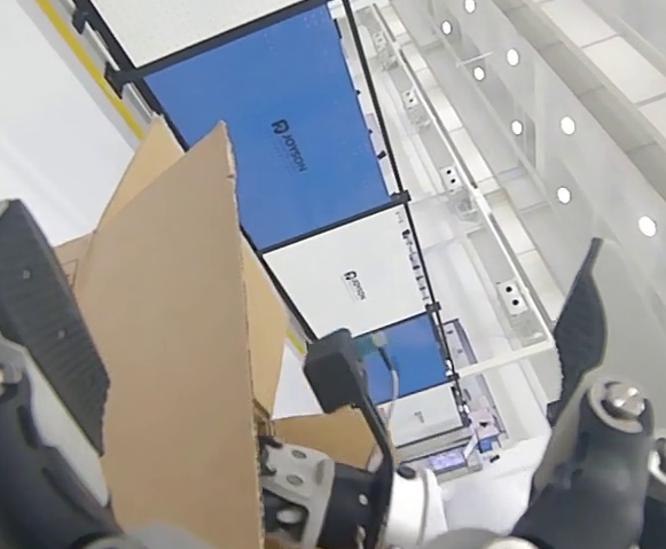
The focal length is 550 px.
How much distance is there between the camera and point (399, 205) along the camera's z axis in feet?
11.019

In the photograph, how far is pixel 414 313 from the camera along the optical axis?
14.035 feet

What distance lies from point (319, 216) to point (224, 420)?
10.326ft

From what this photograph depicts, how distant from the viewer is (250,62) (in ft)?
7.969

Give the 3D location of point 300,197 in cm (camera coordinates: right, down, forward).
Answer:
(-18.0, -44.8, 316.7)

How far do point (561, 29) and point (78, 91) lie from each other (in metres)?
5.537

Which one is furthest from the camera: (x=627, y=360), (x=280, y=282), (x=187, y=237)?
(x=280, y=282)

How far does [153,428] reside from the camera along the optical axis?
0.686ft

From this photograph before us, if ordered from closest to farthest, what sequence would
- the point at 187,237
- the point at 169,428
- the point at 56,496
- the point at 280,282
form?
1. the point at 56,496
2. the point at 169,428
3. the point at 187,237
4. the point at 280,282

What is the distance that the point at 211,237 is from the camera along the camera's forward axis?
0.243 m

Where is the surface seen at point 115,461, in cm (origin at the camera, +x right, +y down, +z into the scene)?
(-8.3, 7.1, 21.1)

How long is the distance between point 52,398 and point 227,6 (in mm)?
2439

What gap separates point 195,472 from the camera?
0.187m

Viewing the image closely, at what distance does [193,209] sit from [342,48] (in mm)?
2418

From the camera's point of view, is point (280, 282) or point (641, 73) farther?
point (641, 73)

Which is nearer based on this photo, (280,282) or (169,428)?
(169,428)

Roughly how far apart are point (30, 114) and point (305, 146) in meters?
1.475

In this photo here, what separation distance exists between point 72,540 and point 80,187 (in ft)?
6.533

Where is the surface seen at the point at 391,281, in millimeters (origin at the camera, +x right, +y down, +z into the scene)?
(418, 44, 3923)

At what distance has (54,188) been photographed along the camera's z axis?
1.692 metres

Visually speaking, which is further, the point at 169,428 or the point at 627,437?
the point at 169,428

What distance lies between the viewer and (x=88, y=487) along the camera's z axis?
7.9 centimetres

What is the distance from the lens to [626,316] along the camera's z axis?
101 mm
